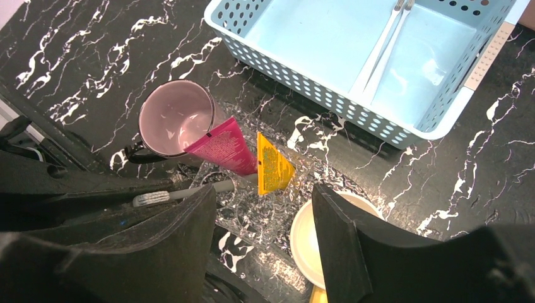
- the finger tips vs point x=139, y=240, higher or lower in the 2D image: Higher.
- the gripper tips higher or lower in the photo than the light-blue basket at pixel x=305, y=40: Lower.
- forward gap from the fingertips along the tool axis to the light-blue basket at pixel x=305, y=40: 285 mm.
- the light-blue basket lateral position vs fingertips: Right by 65 mm.
